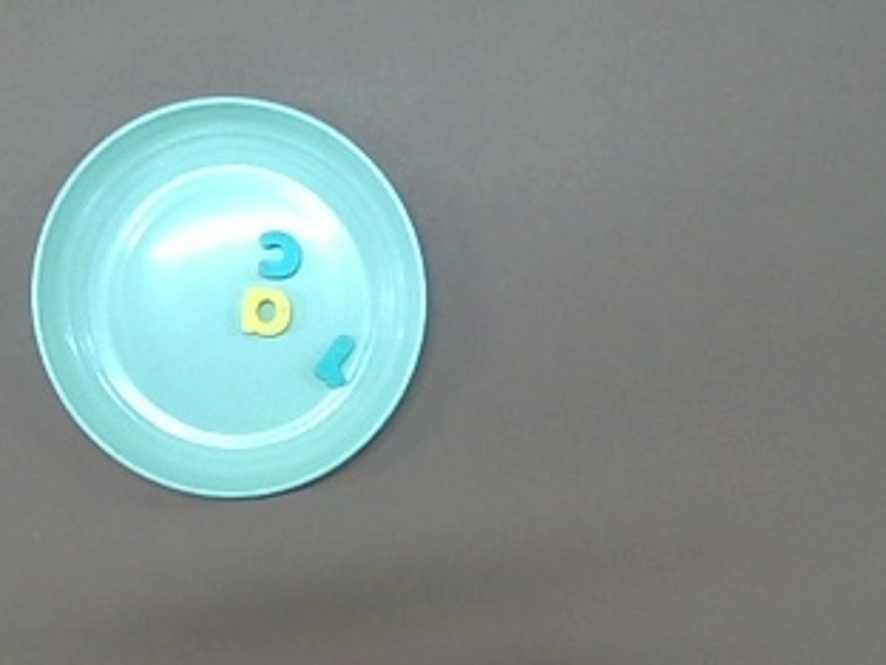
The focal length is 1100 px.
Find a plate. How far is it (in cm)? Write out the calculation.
Location: (228, 285)
Opposite edges: (228, 98), (228, 495)
Span in pixels = 495 − 98 = 397 px
True span ≈ 19.7 cm
Distance from the camera = focal length × true span / span in pixels = 1100 × 19.7 / 397 = 54.6 cm
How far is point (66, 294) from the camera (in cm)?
55.6
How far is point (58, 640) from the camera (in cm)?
59.9
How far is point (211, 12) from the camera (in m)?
0.552
